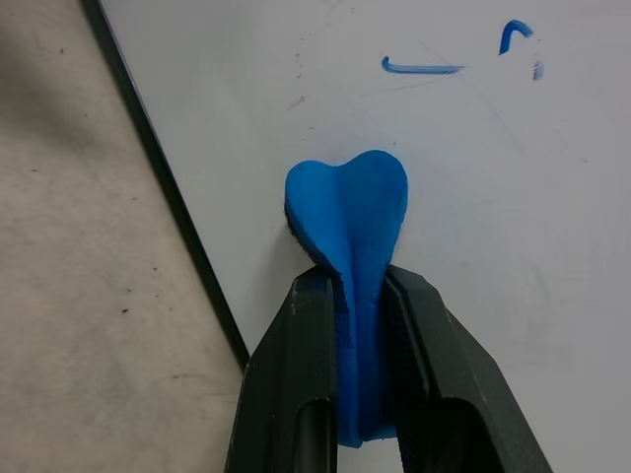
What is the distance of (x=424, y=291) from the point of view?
7.8cm

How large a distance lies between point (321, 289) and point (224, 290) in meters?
0.065

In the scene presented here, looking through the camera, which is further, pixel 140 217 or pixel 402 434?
pixel 140 217

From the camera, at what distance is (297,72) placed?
0.124 metres

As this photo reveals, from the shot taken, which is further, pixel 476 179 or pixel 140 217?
pixel 140 217

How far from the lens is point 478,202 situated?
11.1 cm

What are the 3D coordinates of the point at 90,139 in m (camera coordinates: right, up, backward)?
(-0.076, 0.033, -0.132)

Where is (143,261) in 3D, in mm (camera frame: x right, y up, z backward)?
(-56, -9, -130)

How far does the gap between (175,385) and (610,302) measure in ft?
0.419

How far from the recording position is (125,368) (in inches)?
4.39

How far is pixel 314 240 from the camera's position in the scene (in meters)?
0.093

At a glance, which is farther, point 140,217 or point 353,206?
point 140,217

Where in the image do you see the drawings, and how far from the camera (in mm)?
(423, 68), 114 mm

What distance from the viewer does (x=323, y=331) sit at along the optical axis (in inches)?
2.70

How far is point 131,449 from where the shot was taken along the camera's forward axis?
0.340 ft

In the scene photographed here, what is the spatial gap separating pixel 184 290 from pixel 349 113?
0.082 metres

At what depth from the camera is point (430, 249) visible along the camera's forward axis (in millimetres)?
114

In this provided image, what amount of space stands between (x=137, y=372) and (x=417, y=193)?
0.322ft
